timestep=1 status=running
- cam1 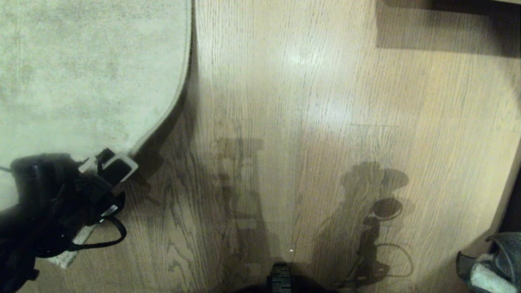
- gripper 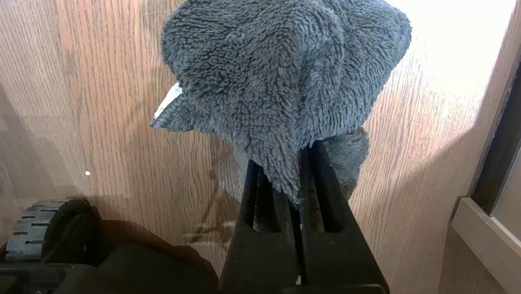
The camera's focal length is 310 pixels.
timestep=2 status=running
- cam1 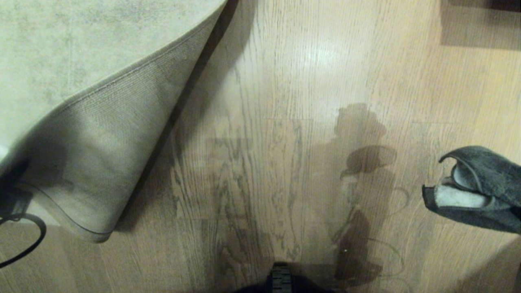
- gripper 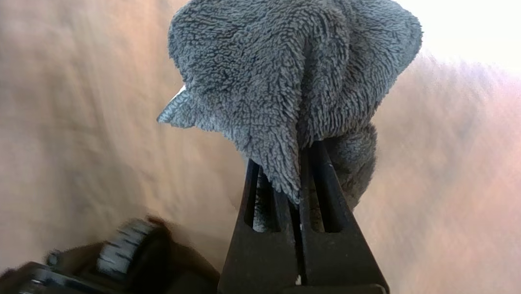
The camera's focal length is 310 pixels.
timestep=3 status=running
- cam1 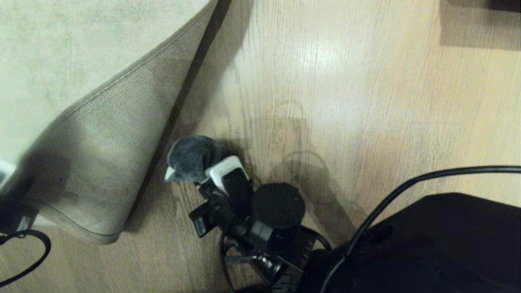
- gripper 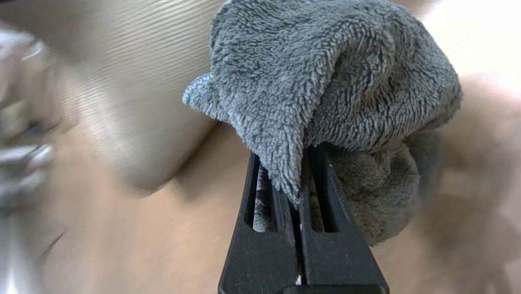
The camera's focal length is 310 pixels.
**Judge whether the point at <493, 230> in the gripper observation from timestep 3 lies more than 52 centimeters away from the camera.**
No.

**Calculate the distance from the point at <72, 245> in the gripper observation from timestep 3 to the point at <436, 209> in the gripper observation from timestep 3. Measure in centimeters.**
90.7

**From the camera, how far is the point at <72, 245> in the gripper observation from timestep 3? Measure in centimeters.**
84.4

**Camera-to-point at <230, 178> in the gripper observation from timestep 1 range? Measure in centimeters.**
53.3

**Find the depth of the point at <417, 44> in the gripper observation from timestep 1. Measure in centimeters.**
45.2

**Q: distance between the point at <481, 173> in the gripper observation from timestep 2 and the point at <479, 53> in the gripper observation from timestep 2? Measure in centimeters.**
15.9

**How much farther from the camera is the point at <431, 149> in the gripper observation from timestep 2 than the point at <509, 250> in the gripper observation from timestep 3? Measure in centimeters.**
19.5

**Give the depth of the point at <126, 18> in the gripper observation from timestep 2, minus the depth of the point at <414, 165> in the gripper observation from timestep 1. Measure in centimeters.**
-11.7

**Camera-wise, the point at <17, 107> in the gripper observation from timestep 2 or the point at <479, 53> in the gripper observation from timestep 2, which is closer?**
point at <479, 53> in the gripper observation from timestep 2

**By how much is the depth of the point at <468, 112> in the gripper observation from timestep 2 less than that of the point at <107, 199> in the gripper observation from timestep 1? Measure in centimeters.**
17.2

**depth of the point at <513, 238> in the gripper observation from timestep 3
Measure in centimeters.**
21.3

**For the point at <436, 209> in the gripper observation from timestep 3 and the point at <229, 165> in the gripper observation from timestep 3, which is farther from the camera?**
point at <229, 165> in the gripper observation from timestep 3

